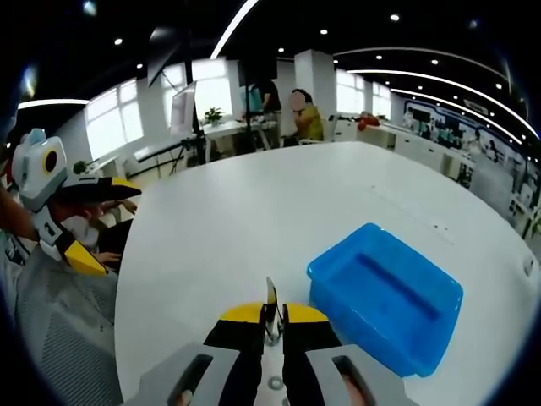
Question: I'm trying to figure out if point (382, 172) or point (237, 85) is closer to the camera. Which?
Answer: point (382, 172)

Question: From the viewpoint of this shot, is point (371, 156) under 0.4 m away?
Answer: No.

Question: Now determine: point (153, 248) or point (400, 188), which is farther from the camera?
Answer: point (400, 188)

Question: Judging from the image, how far is point (400, 188) from point (382, 172) (metres)? Just the number.
Answer: 0.121

Question: Does the gap between the lens and point (149, 249) exceed 0.4 m?
Answer: No.

Question: Work out how far point (198, 84) is from the camera's viewpoint. I need it in metres. Just the number.
Answer: 3.007

